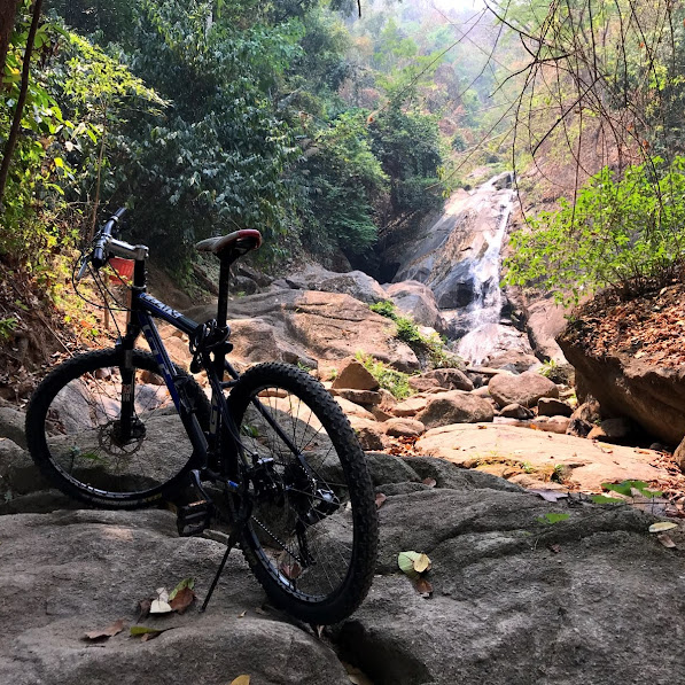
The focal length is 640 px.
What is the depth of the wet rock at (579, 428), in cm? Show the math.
Endpoints: (568, 424), (591, 430)
True size ≈ 29.0 cm
Size in the image = sqrt((591 - 568)^2 + (430 - 424)^2) = 24 px
Distance from the camera = focal length * true size / size in the image = 640 * 29.0 / 24 = 773.3 cm
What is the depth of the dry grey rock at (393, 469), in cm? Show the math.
Endpoints: (371, 478), (417, 474)
True size ≈ 24.8 cm
Size in the image = sqrt((417 - 371)^2 + (478 - 474)^2) = 46 px
Distance from the camera = focal length * true size / size in the image = 640 * 24.8 / 46 = 345.0 cm
